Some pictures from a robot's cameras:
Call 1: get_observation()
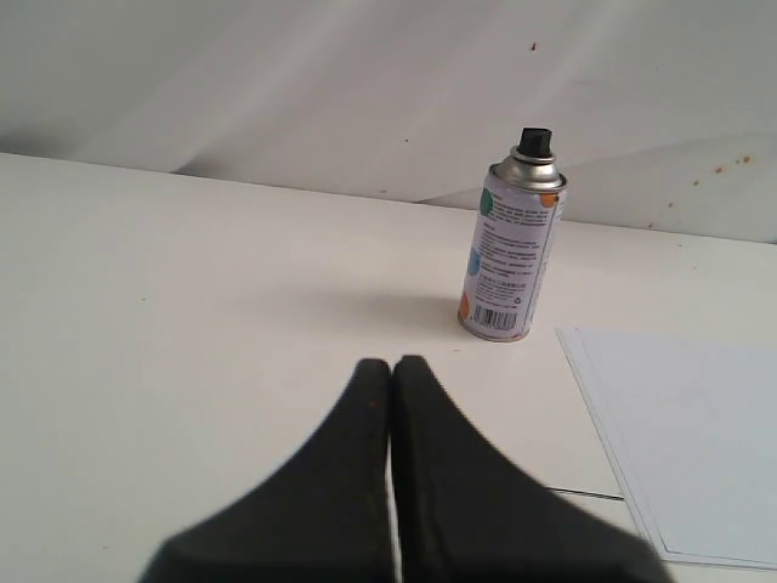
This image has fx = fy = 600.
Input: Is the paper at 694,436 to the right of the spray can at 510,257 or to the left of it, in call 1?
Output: right
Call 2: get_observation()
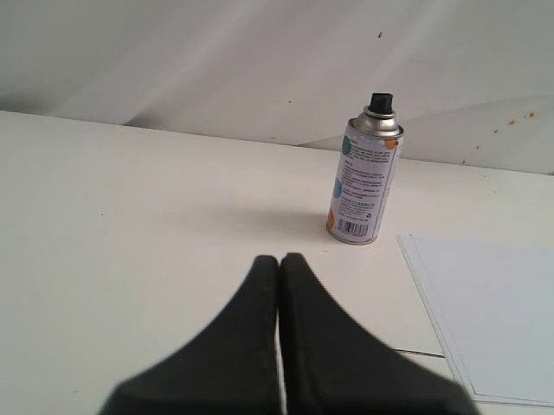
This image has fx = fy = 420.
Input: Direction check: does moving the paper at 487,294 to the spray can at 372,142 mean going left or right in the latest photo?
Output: left
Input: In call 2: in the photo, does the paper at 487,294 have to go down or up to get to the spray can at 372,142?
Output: up
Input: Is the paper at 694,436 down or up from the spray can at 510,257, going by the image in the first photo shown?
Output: down
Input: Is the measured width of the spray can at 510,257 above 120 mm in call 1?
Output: nope
